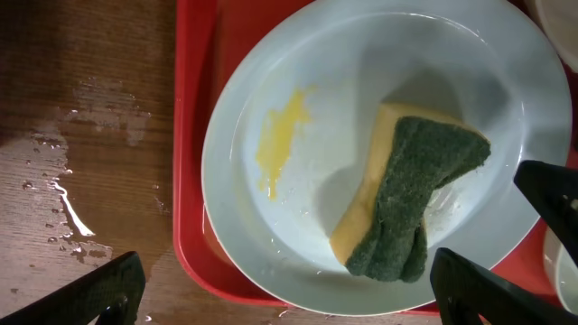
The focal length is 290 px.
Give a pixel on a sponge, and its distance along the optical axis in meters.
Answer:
(406, 199), 0.145 meters

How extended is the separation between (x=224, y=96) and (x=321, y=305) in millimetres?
142

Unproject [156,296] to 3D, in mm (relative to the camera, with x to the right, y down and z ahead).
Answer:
(-92, 93, 202)

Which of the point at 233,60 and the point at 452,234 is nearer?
the point at 233,60

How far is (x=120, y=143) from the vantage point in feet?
0.521

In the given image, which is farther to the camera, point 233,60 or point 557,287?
point 557,287

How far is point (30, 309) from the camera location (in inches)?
2.40

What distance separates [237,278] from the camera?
0.631 feet

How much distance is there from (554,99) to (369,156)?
0.311ft

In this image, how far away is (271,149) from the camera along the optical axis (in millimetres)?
163

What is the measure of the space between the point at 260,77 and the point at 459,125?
9.6 cm

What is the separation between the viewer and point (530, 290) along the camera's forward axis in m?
0.214

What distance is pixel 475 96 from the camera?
158 millimetres

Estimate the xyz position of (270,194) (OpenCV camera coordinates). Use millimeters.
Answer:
(-11, 19, 175)

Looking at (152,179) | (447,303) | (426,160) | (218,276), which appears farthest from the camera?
(218,276)

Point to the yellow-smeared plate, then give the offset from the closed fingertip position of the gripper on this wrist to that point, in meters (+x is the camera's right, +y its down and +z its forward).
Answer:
(298, 208), offset (0.006, -0.006, 0.084)

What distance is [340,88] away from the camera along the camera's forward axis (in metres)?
0.154

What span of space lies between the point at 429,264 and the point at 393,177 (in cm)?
9.0

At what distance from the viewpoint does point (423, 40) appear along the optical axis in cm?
14.7
